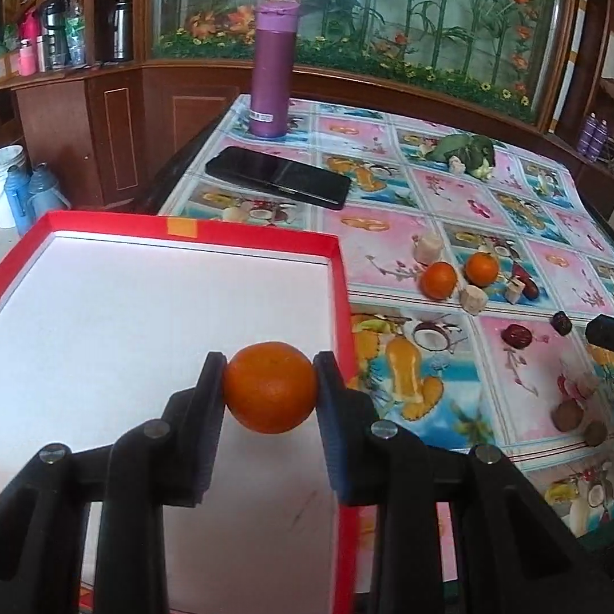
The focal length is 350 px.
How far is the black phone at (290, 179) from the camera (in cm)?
42.1
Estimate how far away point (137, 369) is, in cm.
19.9
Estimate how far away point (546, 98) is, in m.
1.064
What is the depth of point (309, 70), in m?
1.191
